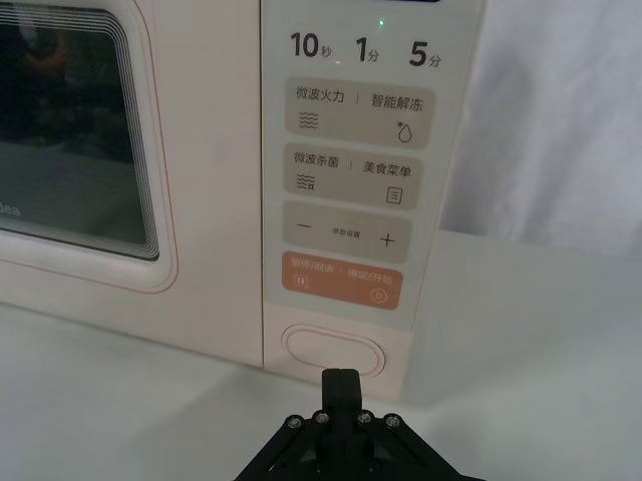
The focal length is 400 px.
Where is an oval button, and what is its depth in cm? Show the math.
Location: (315, 346)
Endpoints: (281, 340), (385, 361)
Size in the image = √((385 - 281)² + (361 - 340)²) = 106 px
Actual size ≈ 5.8 cm
Distance = focal length × actual size / size in the image = 400 × 5.8 / 106 = 21.9 cm
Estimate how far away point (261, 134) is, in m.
0.170
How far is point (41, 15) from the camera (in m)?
0.170
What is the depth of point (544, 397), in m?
0.250
